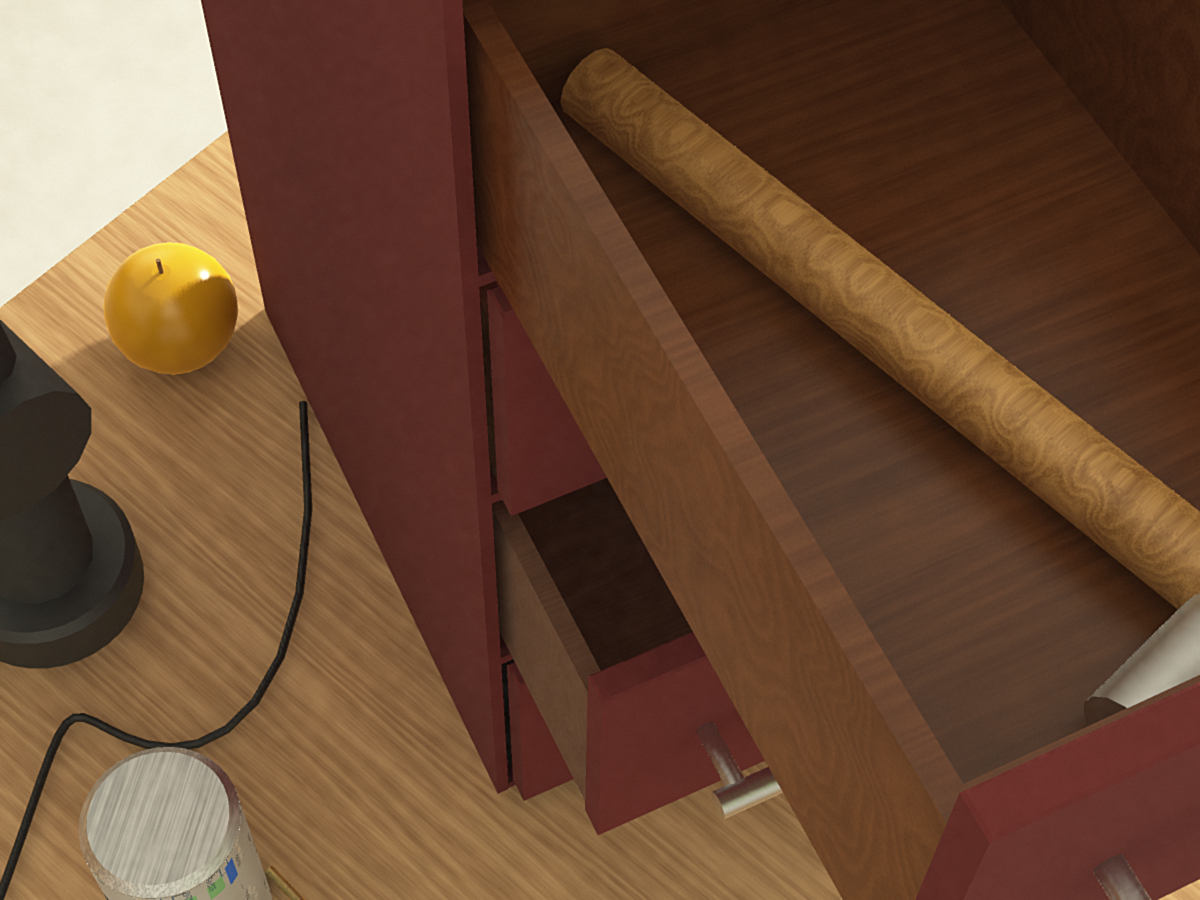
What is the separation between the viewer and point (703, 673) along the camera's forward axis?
0.749m

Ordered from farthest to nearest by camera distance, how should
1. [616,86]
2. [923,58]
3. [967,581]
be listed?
[923,58] → [616,86] → [967,581]

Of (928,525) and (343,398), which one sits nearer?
(928,525)

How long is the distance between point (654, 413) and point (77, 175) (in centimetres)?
191.3

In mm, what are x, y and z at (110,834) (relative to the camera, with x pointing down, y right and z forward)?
(157, -199, 853)

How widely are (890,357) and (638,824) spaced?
432 millimetres

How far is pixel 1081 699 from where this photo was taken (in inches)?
22.60

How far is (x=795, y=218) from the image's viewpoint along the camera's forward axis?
62.8 centimetres

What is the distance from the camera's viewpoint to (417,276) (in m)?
0.710

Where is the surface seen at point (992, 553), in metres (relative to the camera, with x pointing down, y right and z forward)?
(0.030, 0.112, 0.598)

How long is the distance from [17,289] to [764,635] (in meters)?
1.865

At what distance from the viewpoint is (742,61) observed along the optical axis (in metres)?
0.695

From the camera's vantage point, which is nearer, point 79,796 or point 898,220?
point 898,220

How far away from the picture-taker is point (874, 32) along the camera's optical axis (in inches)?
27.67

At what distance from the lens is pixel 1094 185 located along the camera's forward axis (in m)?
0.669

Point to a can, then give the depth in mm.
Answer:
[169,831], 854 mm

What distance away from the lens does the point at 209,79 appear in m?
2.411

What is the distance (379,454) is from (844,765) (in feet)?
1.560
